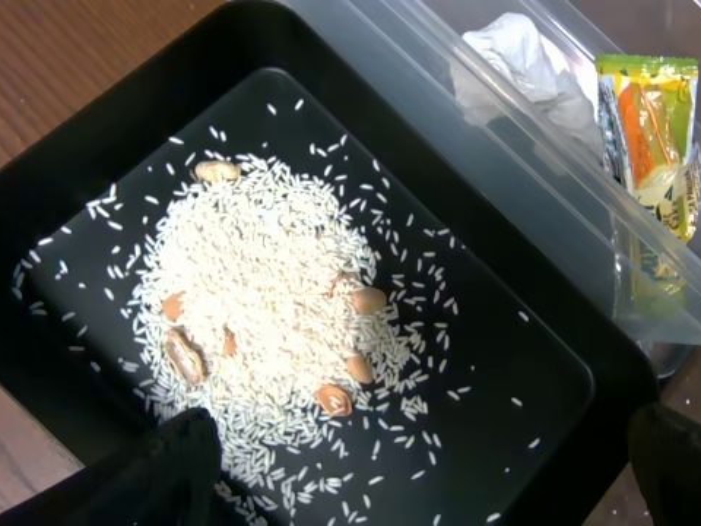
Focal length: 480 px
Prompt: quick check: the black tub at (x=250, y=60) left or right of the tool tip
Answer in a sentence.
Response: For alignment with the black tub at (x=250, y=60), the direction of travel is left.

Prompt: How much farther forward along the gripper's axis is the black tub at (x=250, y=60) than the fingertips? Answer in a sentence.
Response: The fingertips would draw even with the black tub at (x=250, y=60) after a forward move of 18.9cm.

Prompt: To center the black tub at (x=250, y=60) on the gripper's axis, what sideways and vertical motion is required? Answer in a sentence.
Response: Aligning the claw with the black tub at (x=250, y=60) in the tool frame takes 8.6cm left and 6.0cm up.

